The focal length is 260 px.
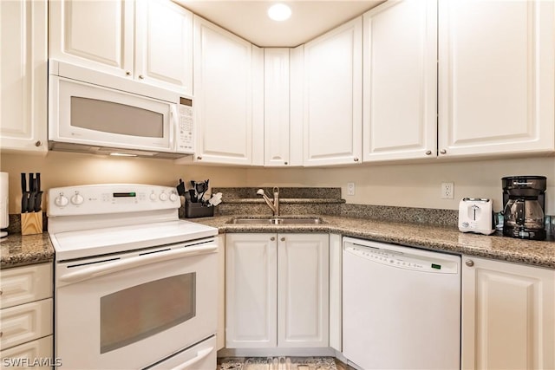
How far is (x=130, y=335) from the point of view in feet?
4.09

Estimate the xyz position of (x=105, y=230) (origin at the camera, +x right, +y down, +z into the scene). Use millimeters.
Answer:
(-999, 262, 1514)

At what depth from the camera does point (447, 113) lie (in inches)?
57.1

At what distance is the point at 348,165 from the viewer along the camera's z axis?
2.13 m

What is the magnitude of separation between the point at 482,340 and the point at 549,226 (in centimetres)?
73

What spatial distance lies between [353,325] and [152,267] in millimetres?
1209

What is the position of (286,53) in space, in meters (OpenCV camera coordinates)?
(0.08, -1.11, 2.19)

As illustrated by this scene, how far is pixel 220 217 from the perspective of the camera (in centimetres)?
215

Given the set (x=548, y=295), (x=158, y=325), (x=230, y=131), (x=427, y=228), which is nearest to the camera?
(x=548, y=295)

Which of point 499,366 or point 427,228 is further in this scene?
point 427,228

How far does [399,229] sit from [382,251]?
241mm

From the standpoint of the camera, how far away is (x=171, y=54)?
5.58 ft

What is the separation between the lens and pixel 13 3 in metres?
1.18

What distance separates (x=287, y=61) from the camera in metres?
2.19

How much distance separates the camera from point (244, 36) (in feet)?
6.81

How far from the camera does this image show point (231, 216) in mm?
2191

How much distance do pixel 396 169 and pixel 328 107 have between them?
2.32 ft

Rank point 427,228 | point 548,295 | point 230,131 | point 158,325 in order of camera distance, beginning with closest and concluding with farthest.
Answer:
point 548,295, point 158,325, point 427,228, point 230,131

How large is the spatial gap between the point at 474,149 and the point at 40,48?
2.21 m

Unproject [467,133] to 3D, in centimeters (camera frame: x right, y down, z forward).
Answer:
(101, -27, 138)

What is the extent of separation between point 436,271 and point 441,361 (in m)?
0.42

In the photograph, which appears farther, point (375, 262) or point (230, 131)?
point (230, 131)

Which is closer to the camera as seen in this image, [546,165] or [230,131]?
[546,165]
